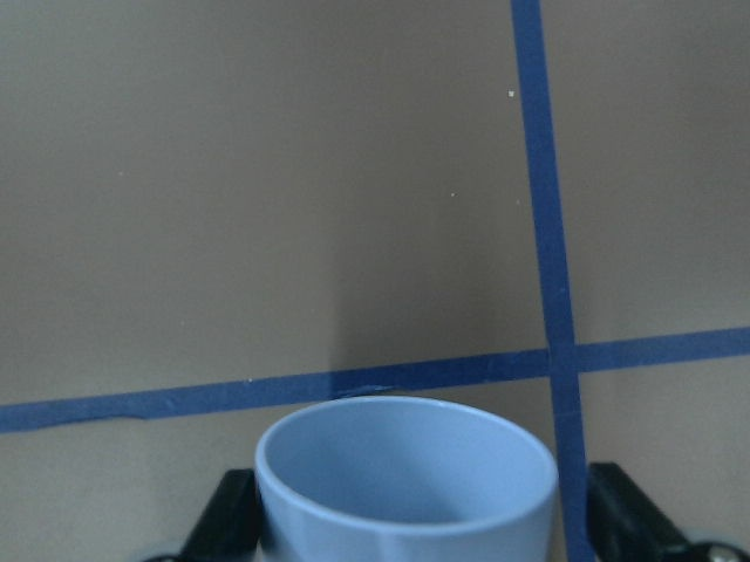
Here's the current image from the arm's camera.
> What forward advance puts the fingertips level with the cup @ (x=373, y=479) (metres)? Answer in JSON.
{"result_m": 0.008}
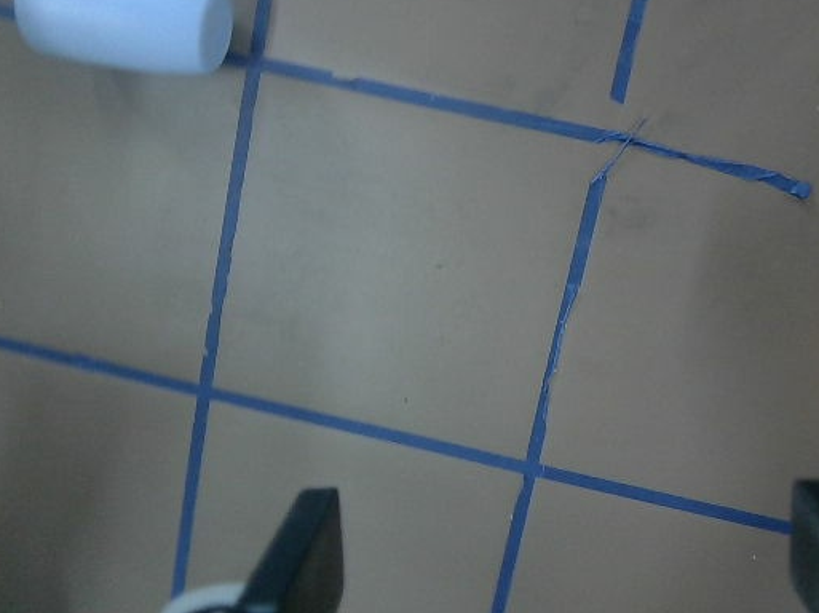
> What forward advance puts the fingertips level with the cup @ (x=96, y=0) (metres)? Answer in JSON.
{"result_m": 0.299}
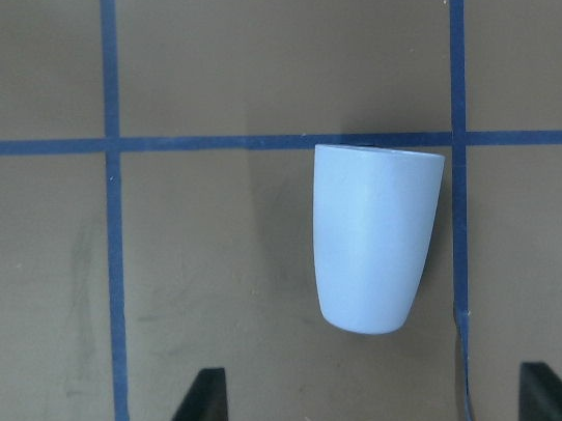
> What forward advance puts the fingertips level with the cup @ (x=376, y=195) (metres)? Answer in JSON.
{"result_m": 0.109}
